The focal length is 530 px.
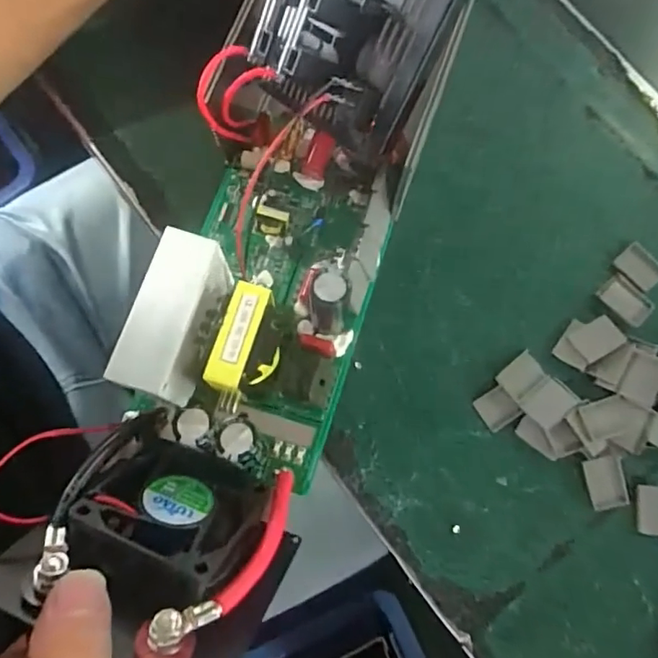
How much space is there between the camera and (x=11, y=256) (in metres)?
0.456

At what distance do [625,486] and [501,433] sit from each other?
6.7cm

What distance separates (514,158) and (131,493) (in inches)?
10.27

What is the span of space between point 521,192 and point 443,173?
0.149ft

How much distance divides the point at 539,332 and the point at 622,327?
0.142 ft

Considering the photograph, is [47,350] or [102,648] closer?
[102,648]

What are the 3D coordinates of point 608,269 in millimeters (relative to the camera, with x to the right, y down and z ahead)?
(153, -33, 293)

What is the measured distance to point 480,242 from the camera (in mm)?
296

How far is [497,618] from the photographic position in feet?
0.831

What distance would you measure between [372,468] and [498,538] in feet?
0.232

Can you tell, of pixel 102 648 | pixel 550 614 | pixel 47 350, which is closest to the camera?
pixel 102 648

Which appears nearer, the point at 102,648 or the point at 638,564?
the point at 102,648

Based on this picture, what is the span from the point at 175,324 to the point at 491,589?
19.6 cm

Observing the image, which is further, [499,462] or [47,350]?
[47,350]

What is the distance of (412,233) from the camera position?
0.295m

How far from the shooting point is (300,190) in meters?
0.292

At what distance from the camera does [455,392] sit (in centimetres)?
27.9

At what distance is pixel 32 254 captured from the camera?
18.39 inches

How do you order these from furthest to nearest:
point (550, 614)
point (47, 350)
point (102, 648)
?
1. point (47, 350)
2. point (550, 614)
3. point (102, 648)

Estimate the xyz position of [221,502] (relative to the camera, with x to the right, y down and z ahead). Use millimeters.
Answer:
(-46, 73, 224)

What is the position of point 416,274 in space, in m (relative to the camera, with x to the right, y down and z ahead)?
(0.048, -0.030, 0.292)

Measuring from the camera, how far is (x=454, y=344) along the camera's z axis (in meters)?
0.285

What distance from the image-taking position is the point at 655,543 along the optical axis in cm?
26.0
